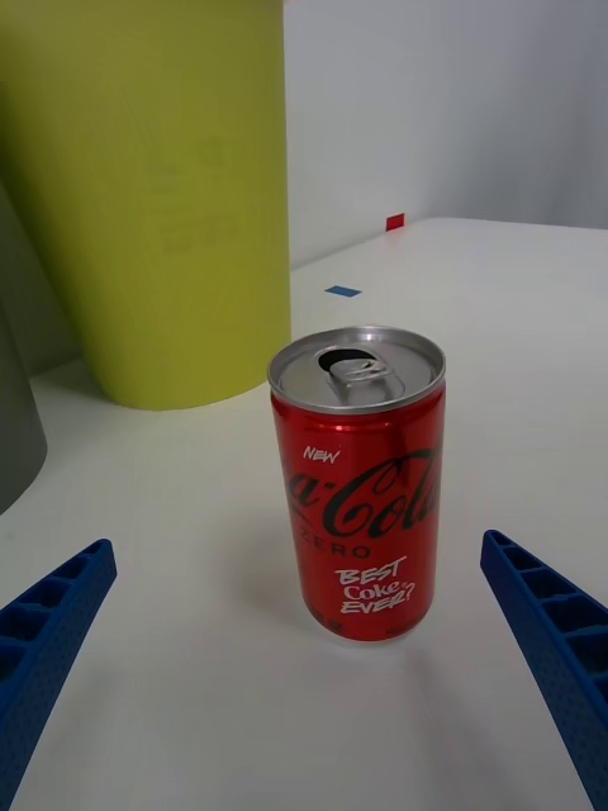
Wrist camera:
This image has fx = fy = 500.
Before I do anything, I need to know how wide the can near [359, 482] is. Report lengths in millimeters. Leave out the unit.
48
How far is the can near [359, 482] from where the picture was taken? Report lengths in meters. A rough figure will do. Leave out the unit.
0.14
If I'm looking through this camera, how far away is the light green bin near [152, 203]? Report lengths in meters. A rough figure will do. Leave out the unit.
0.27
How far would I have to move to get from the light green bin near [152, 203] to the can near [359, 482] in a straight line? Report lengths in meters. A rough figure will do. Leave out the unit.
0.21
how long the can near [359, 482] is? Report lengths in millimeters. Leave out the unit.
110
